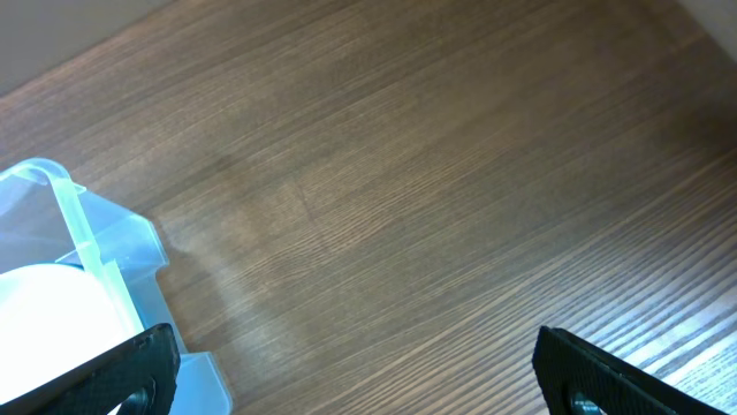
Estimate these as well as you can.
Input: gripper has to go left to reach the container seen at (x=42, y=214)?
Output: yes
Input: Going 6.8 inches along the direction the fingers point: short of the container seen at (x=42, y=214) still?
Output: yes
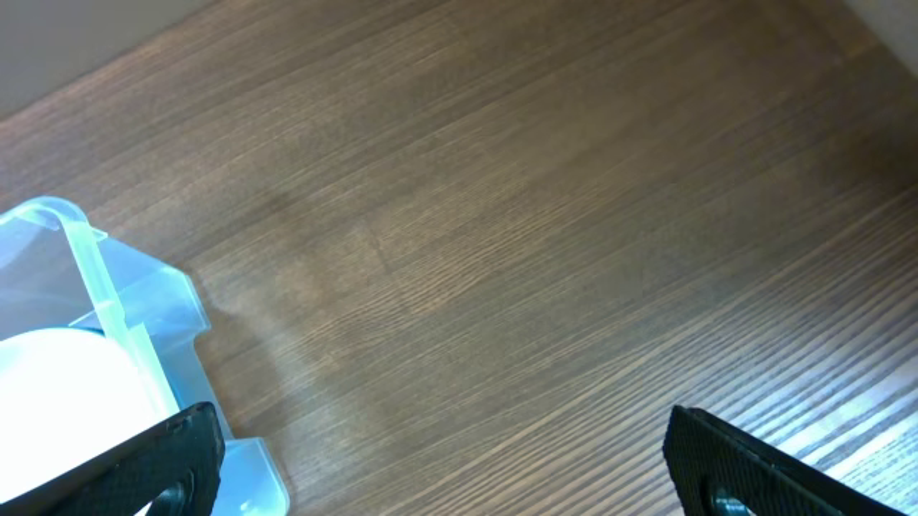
Input: gripper has to go left to reach the container seen at (x=55, y=265)?
Output: yes
Input: Going 20 inches along the direction the fingers point: short of the container seen at (x=55, y=265) still?
Output: no
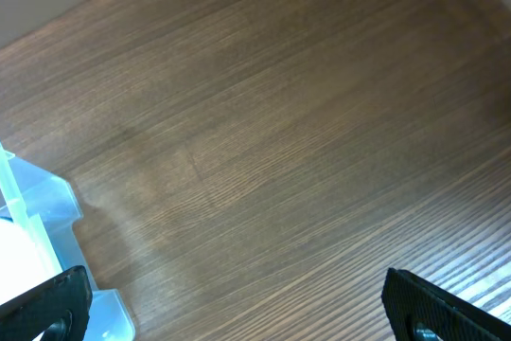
Input: gripper has to go left to reach the container seen at (x=6, y=195)?
Output: yes
Input: Going 10 inches along the direction the fingers point: short of the container seen at (x=6, y=195) still?
Output: no
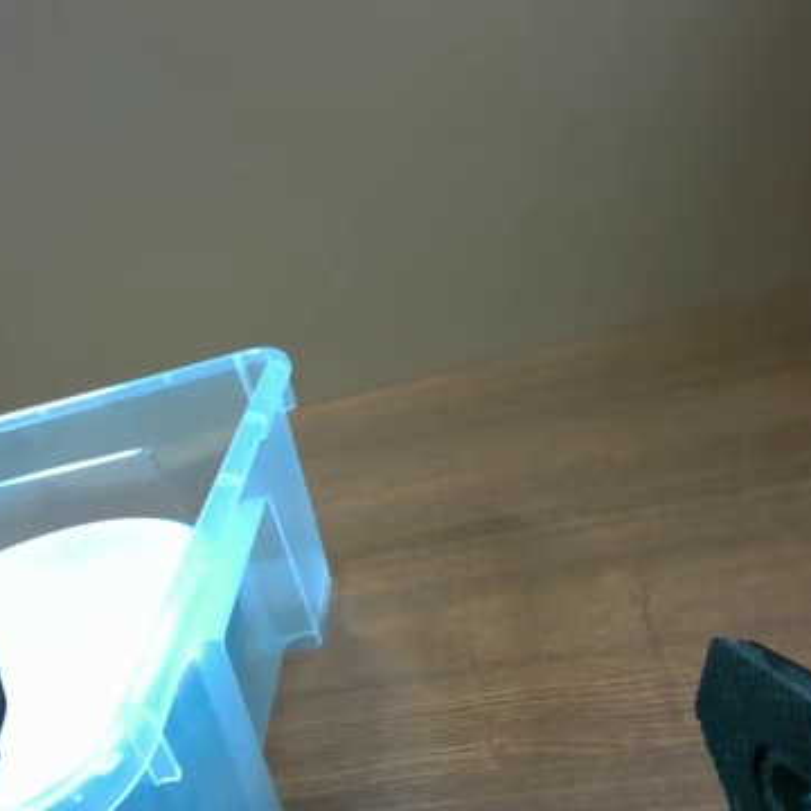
Input: gripper has to go left to reach the container seen at (x=88, y=528)?
Output: yes
